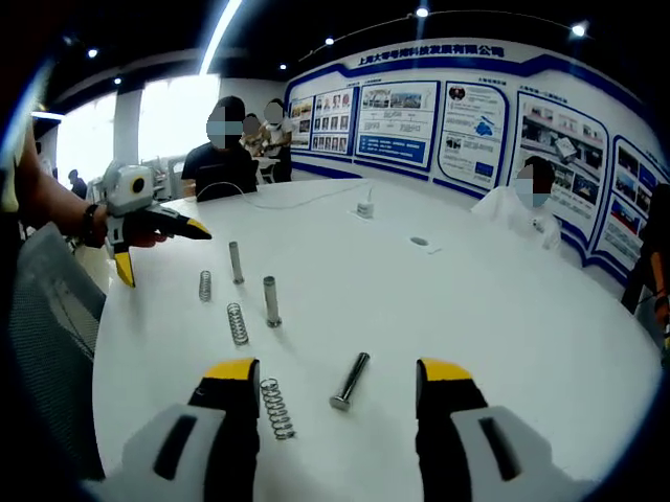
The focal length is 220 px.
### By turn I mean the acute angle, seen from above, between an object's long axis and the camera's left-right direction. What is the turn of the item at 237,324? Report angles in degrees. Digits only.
60

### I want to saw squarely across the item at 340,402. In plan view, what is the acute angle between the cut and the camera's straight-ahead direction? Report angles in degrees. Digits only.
61

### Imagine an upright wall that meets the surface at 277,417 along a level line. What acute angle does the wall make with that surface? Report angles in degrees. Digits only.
90

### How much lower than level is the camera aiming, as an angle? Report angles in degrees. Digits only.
27

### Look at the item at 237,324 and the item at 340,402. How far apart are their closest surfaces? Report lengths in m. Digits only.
0.101

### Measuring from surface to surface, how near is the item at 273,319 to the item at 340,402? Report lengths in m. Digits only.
0.088

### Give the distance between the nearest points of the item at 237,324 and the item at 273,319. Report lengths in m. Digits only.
0.023

